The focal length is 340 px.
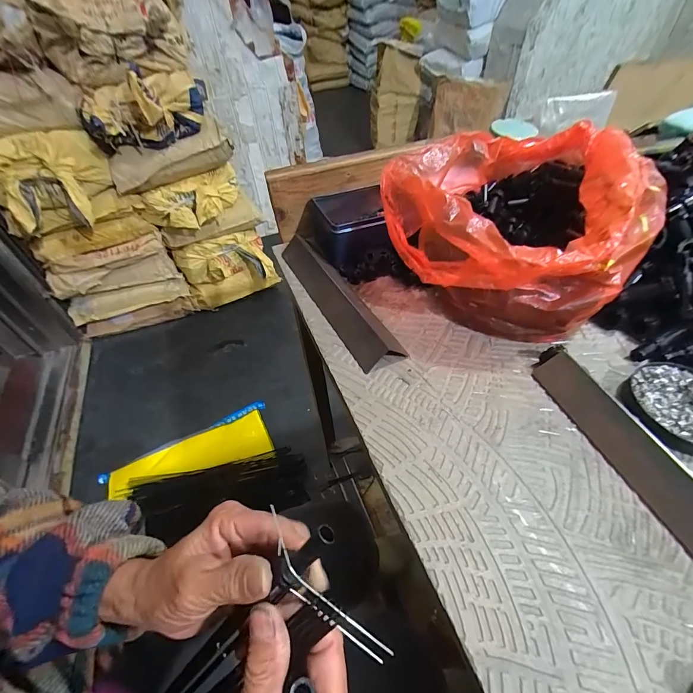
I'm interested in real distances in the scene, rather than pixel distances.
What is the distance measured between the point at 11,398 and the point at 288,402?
4.024 ft

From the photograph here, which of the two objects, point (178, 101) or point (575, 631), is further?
point (178, 101)

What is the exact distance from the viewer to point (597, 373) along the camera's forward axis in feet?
1.089

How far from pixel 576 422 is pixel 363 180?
394mm

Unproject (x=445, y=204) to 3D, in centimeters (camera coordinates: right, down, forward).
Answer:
(8.8, -12.6, 30.4)

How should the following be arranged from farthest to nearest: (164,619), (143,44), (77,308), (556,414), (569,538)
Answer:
(77,308) → (143,44) → (556,414) → (569,538) → (164,619)

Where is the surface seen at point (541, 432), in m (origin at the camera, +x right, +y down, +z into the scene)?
(0.166, 0.073, 0.292)

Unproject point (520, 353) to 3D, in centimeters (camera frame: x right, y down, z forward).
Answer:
(17.8, 0.7, 35.2)

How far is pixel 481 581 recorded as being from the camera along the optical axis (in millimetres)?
222

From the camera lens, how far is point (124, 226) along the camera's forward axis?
1.395 m

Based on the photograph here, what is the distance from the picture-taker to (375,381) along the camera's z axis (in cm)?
33.3

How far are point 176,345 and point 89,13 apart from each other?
3.753 ft

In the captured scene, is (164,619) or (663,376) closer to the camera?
(164,619)

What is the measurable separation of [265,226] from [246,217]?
73.9 cm

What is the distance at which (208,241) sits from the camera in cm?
155.5

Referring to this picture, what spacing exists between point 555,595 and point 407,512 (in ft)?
0.329

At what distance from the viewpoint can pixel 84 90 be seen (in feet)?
3.620

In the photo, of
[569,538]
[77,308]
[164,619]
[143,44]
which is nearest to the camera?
[164,619]

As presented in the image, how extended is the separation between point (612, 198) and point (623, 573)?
0.291 metres

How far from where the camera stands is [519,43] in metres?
1.992

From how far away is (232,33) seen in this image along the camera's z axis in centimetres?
161.1

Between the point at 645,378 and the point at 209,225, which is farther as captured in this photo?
the point at 209,225

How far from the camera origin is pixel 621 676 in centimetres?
19.1
